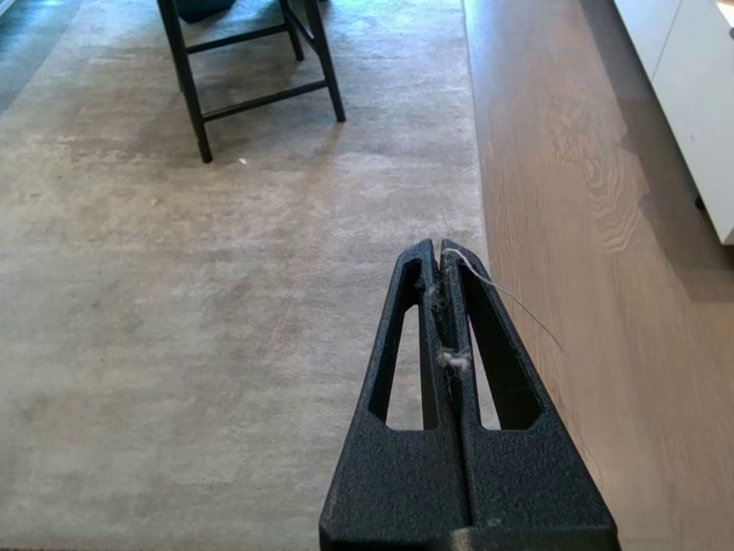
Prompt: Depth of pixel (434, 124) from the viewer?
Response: 1.59 m

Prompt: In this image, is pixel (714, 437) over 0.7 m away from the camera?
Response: yes

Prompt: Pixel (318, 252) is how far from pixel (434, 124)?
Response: 0.56 m

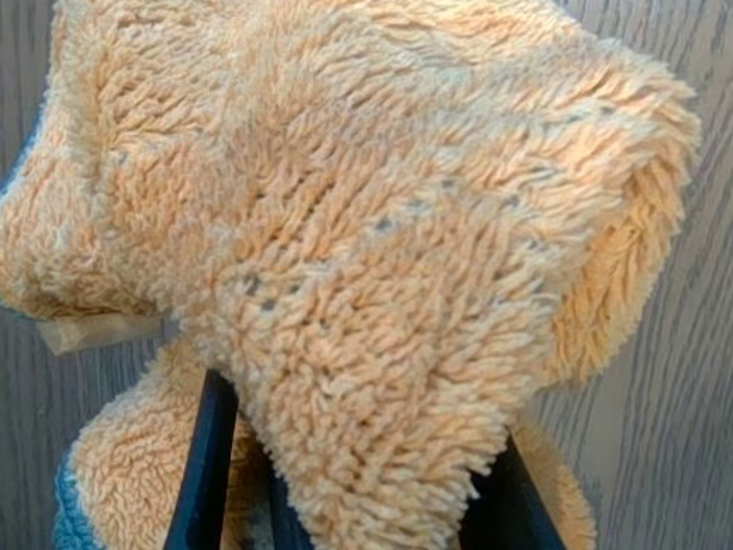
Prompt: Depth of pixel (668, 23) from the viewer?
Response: 0.41 m

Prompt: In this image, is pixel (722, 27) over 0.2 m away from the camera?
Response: yes

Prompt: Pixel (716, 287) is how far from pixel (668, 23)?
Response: 0.13 m

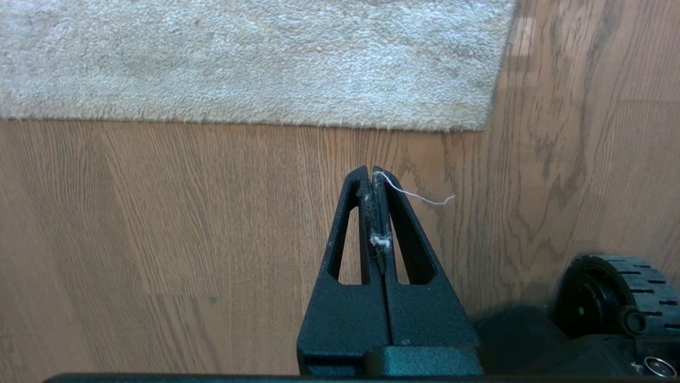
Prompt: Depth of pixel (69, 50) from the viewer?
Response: 0.39 m

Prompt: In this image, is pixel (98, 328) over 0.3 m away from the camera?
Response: yes

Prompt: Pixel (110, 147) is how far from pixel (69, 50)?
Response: 0.12 m

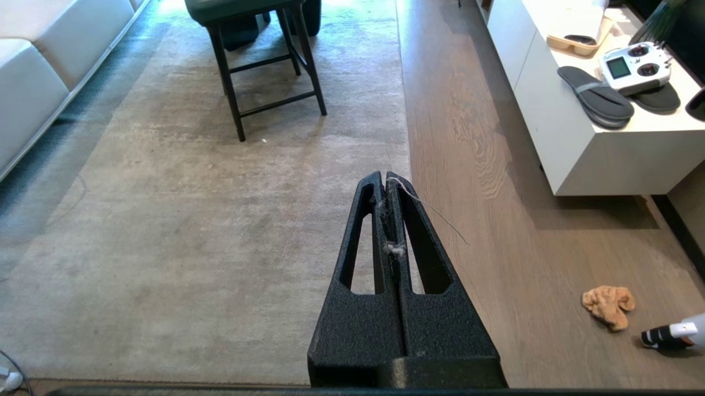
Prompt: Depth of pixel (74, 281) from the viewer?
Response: 1.23 m

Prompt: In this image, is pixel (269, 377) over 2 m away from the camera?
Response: no

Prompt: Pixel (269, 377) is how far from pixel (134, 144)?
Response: 1.25 m

